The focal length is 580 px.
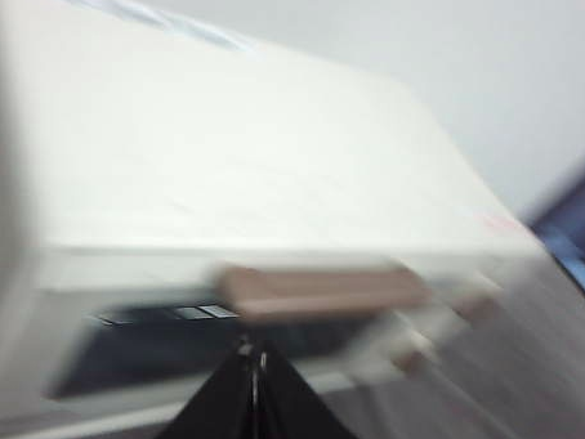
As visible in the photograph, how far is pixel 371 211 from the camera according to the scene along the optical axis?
0.336 metres

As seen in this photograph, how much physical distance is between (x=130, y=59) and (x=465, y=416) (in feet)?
1.550

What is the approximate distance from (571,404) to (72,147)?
67.8 cm

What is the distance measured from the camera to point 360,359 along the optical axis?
0.465 meters

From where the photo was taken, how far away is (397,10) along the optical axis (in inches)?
31.26

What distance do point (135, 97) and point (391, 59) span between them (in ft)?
2.049

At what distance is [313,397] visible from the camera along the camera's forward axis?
3.72 inches

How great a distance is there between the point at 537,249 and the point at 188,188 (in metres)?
0.275

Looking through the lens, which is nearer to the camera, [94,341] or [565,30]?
[94,341]

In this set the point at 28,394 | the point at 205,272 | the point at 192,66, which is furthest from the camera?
the point at 192,66

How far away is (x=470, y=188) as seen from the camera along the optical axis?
1.431 feet

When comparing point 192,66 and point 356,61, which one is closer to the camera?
point 192,66

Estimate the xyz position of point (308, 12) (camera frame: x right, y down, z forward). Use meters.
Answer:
(0.020, -0.267, 0.754)

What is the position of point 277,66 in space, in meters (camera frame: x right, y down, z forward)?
(-0.011, -0.109, 0.414)

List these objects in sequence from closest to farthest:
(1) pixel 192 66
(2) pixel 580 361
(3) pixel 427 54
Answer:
(1) pixel 192 66, (2) pixel 580 361, (3) pixel 427 54

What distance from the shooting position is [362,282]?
30.7 cm

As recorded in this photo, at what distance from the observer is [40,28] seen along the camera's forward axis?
29.0cm

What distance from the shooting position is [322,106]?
0.406 metres

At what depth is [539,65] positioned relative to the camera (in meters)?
0.949

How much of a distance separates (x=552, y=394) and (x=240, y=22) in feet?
1.913

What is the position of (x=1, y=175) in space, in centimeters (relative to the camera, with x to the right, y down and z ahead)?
(-12.3, -1.9, 24.1)

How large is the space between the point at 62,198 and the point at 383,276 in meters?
0.176

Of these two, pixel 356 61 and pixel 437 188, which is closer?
pixel 437 188
